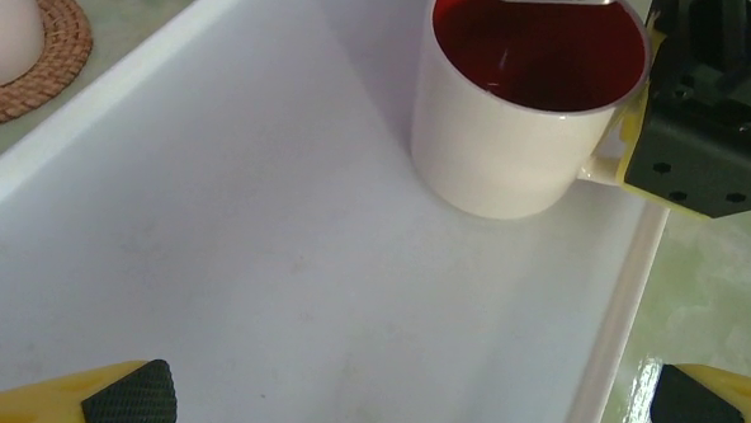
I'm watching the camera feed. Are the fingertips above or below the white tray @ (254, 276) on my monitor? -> In the image, the fingertips are below the white tray @ (254, 276).
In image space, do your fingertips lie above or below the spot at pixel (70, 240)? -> The fingertips appear below the spot at pixel (70, 240) in the 2D image.
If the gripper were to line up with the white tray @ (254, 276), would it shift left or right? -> The answer is left.
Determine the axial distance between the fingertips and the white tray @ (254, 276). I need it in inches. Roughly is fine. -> 4 in ahead.
